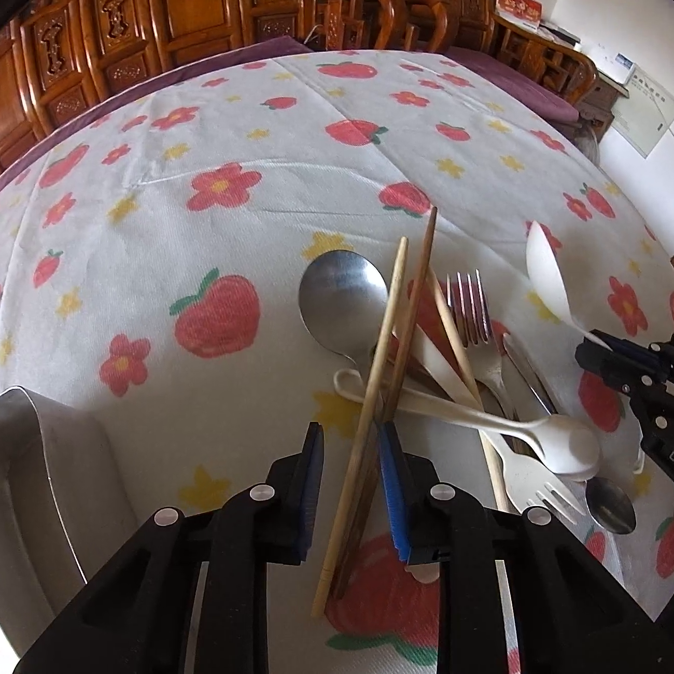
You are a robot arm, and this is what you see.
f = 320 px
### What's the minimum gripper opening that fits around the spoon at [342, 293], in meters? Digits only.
0.041

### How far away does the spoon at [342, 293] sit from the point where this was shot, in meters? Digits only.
0.150

